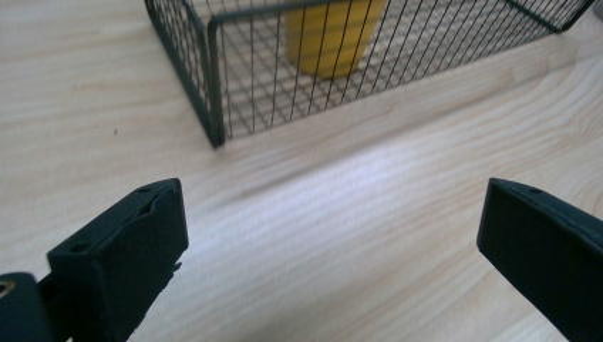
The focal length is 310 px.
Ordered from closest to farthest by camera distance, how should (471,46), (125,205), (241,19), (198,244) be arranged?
(125,205)
(241,19)
(198,244)
(471,46)

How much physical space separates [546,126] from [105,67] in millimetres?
323

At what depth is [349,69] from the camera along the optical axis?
0.750ft

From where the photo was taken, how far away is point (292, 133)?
197 mm

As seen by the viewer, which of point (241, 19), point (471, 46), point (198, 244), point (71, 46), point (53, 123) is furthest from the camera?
point (471, 46)

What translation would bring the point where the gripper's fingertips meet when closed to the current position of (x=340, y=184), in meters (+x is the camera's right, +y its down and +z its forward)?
(0.013, 0.000, 0.067)

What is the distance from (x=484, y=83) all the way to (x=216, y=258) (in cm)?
24.6

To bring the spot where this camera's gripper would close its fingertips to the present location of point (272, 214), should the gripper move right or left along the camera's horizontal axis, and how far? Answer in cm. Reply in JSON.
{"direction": "left", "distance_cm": 2.5}

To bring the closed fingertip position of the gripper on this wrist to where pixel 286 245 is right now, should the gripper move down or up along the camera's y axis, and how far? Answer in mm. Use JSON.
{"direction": "down", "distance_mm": 30}

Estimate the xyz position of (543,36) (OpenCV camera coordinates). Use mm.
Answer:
(244, -136, 309)

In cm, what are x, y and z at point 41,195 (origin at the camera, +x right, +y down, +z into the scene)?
(-13.1, 1.2, 15.4)

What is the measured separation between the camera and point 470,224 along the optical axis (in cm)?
17.6

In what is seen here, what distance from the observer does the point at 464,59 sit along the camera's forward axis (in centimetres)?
26.9

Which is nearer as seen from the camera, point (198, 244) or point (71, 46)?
point (198, 244)

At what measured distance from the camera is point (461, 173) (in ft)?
0.65

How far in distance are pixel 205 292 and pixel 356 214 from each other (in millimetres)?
86

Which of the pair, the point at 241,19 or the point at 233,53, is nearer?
the point at 241,19

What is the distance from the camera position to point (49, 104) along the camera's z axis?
0.19m

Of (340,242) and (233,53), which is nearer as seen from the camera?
(340,242)

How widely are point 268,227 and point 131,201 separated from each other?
9.4cm

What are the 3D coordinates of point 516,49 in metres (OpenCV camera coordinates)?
(0.203, -0.115, 0.289)

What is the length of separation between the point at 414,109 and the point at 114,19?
0.24m

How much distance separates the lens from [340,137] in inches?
7.89

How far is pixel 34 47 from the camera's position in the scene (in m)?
0.21

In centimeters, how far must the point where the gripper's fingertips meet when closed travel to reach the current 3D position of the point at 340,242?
5.6

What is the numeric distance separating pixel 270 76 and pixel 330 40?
50 millimetres

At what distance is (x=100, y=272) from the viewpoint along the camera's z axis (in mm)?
56
